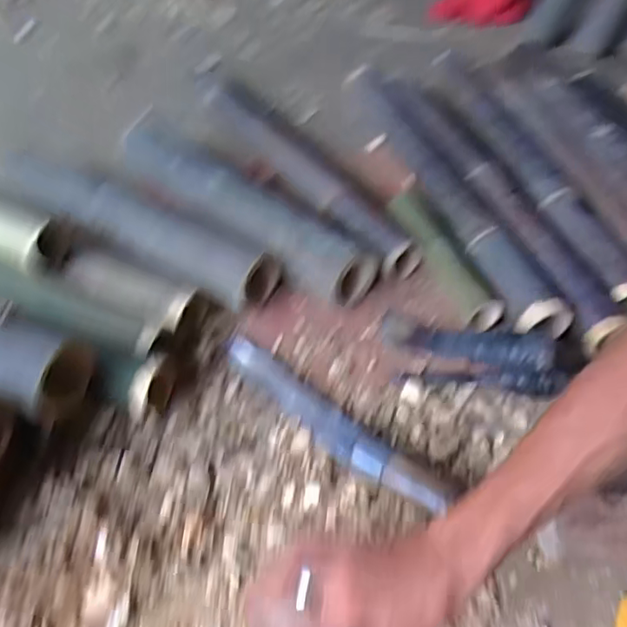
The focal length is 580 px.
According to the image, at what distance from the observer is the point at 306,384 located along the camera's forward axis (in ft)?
2.06

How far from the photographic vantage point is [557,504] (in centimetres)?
37.1

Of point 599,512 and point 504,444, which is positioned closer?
point 599,512

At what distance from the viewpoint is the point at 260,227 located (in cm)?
71.3

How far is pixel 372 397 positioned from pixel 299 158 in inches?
14.86

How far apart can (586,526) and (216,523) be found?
31.9 cm

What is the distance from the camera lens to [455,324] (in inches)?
27.35

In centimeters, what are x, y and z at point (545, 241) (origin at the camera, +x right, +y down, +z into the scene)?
(27.9, -8.6, 69.6)

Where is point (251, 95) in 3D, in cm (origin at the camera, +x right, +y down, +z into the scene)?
(-11.2, -39.3, 104.4)

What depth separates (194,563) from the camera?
511 mm

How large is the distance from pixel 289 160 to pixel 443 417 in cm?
43.2

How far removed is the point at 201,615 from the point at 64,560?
126mm

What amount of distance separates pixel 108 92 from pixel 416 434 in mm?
1133

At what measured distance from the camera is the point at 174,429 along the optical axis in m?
0.59

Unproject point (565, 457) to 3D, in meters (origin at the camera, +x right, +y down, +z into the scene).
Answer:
(0.160, 0.091, 0.368)

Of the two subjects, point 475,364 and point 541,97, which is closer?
point 475,364

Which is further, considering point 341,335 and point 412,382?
point 341,335

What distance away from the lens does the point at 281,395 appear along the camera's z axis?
618mm

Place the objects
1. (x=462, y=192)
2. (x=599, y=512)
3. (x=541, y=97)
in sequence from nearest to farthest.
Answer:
(x=599, y=512) < (x=462, y=192) < (x=541, y=97)

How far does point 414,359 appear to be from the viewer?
649mm

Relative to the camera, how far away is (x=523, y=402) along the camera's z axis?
61.0 cm

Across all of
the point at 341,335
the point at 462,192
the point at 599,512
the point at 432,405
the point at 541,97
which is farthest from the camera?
the point at 541,97

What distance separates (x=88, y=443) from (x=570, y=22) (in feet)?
3.36
